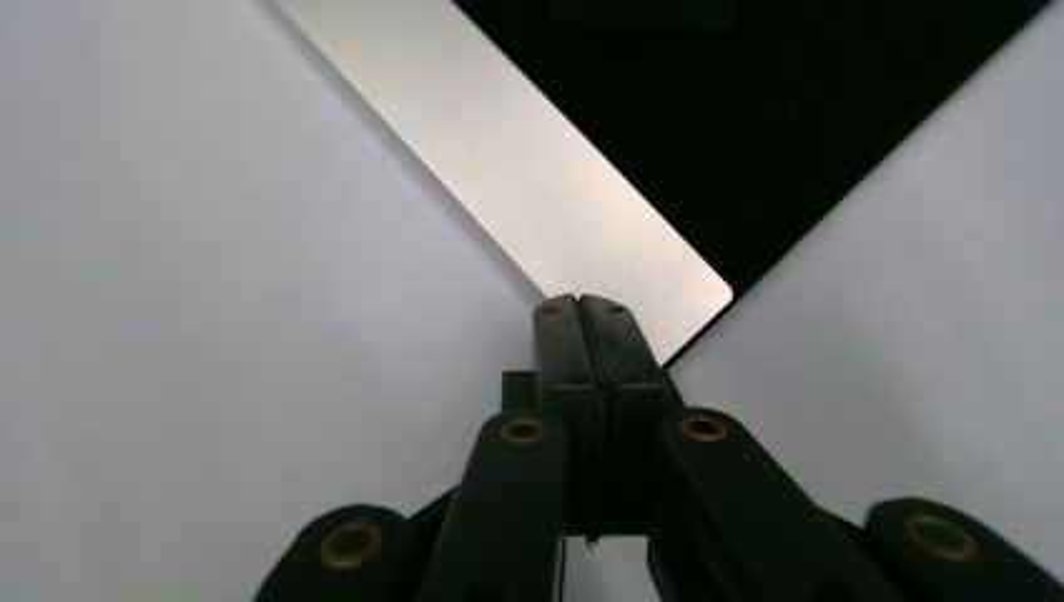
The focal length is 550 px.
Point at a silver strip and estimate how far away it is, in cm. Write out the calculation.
Position in the image: (540, 189)
Opposite edges: (456, 195), (550, 105)
Size in pixels = sqrt((550 - 456)^2 + (195 - 105)^2) = 130 px
Physical size ≈ 3.8 cm
Depth = focal length * physical size / size in pixels = 550 * 3.8 / 130 = 16.1 cm
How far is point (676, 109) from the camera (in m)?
0.156
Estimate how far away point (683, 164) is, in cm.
15.5
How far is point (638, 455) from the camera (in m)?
0.079
